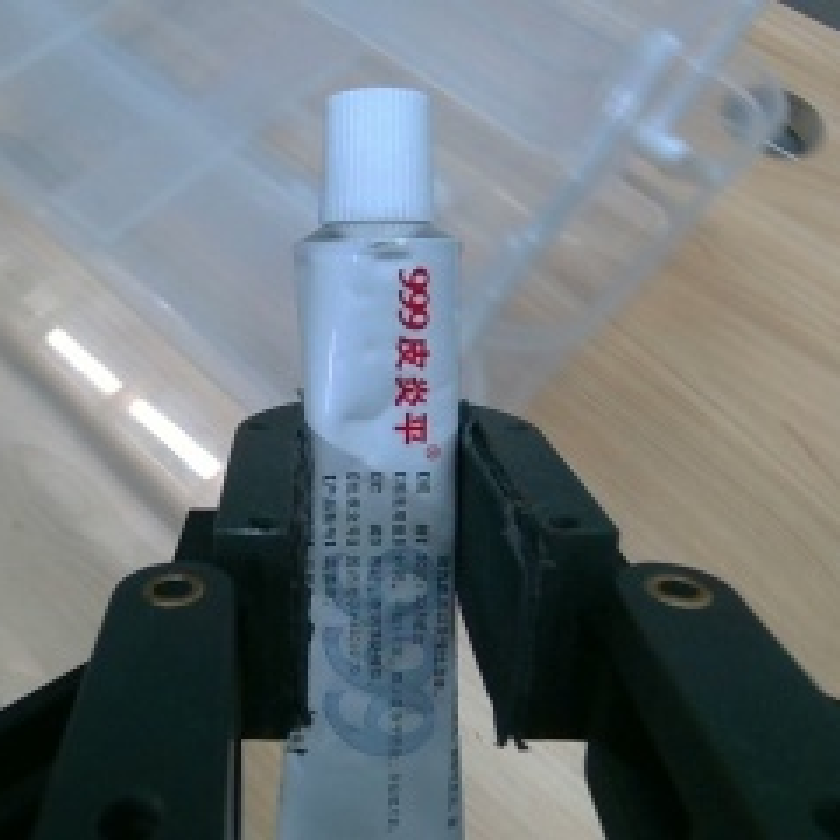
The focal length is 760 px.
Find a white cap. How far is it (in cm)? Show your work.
Position in the image: (376, 145)
Edge pixels: (372, 88), (376, 218)
Apparent span = sqrt((376 - 372)^2 + (218 - 88)^2) = 130 px
Real span: about 1.6 cm
Depth = focal length * real span / apparent span = 760 * 1.6 / 130 = 9.4 cm
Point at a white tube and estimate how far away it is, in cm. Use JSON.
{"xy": [372, 785], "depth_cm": 9.2}
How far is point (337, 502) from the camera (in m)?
0.093
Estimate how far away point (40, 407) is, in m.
0.327
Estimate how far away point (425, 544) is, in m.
0.093
